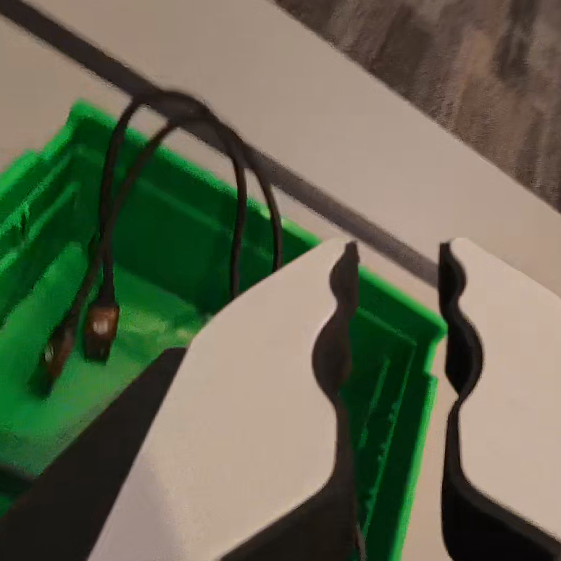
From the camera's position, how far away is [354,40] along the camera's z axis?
1.720m

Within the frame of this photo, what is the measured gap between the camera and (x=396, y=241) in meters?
0.462

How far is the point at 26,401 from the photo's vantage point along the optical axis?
320mm

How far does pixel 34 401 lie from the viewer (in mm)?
322

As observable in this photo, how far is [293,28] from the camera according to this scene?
525mm

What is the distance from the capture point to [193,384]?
92mm

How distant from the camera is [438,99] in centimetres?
175.3
